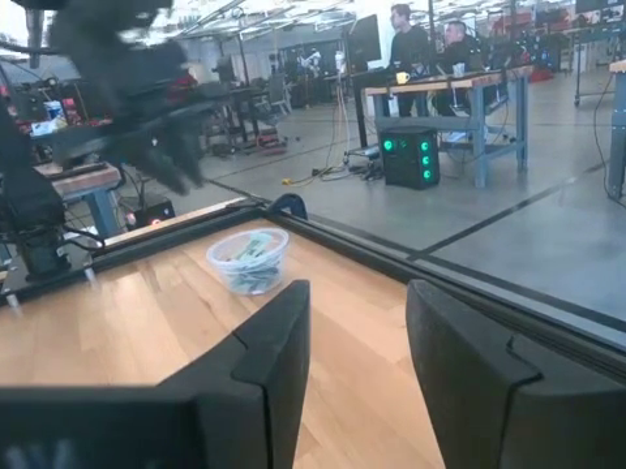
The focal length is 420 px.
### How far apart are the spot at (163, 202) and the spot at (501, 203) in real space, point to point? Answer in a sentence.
The spot at (163, 202) and the spot at (501, 203) sit about 2.264 m from each other.

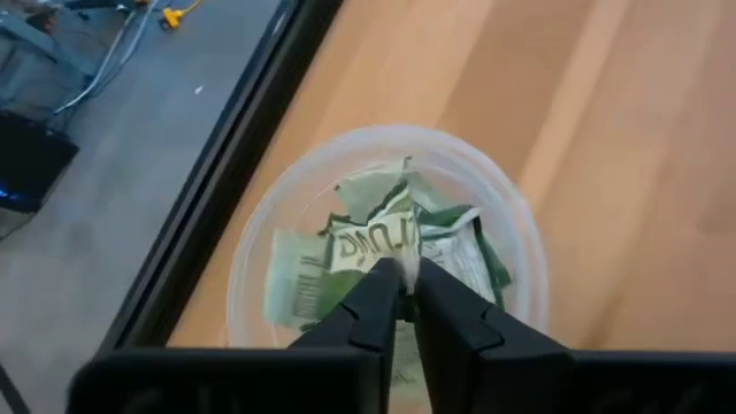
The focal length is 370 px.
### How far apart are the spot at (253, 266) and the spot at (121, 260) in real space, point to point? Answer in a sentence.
The spot at (253, 266) and the spot at (121, 260) sit about 1.707 m from each other.

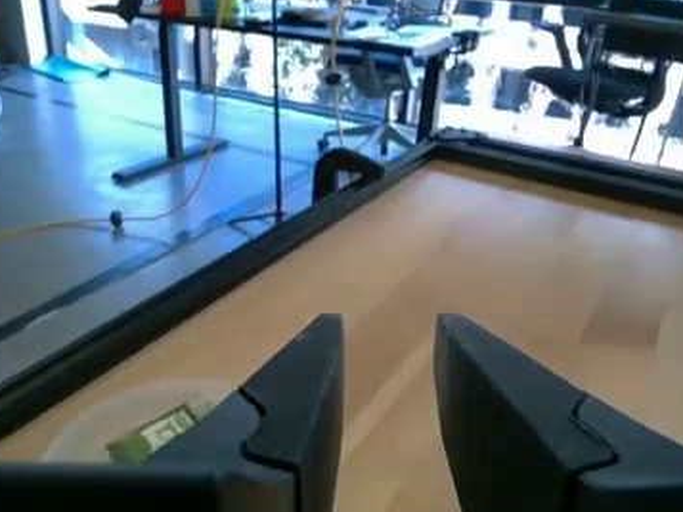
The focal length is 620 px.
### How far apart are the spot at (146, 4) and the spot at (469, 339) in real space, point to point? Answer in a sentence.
The spot at (146, 4) and the spot at (469, 339) sit about 2.690 m from each other.

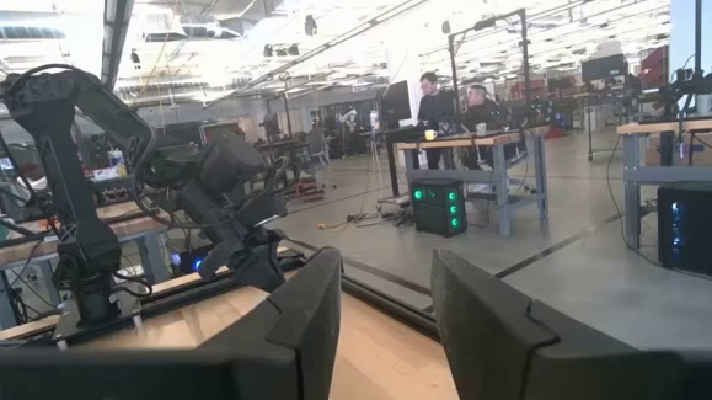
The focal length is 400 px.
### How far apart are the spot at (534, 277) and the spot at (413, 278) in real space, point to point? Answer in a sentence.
The spot at (534, 277) and the spot at (413, 278) sit about 0.747 m from each other.

